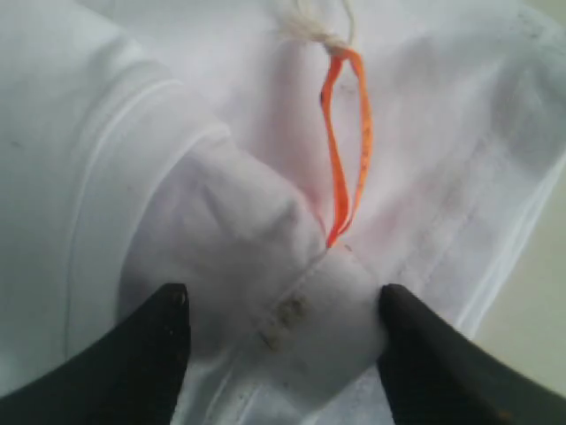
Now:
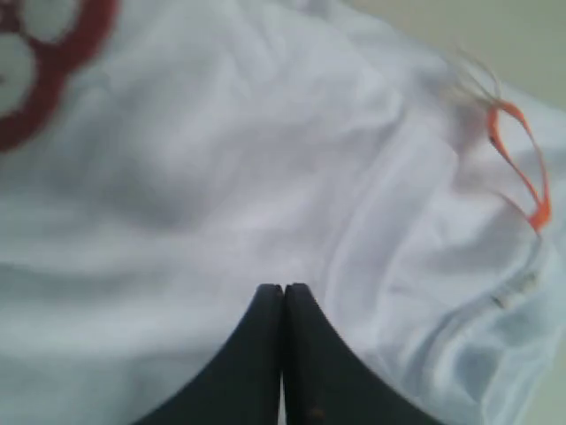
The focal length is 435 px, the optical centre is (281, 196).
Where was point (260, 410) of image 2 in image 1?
on the gripper
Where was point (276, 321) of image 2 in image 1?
on the gripper
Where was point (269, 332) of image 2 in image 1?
on the gripper
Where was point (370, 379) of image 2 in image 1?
on the gripper
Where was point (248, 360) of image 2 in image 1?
on the gripper
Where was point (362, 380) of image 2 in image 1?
on the gripper
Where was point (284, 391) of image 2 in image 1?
on the gripper
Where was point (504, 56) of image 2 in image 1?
out of view
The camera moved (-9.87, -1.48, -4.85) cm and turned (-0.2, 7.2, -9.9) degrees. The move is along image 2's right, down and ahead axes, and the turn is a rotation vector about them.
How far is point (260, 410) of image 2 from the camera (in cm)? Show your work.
In image 1: it moves with the camera, so can't triangulate
Estimated depth ≈ 6.3 cm
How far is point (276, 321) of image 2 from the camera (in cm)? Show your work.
In image 1: it moves with the camera, so can't triangulate
Estimated depth ≈ 9.4 cm
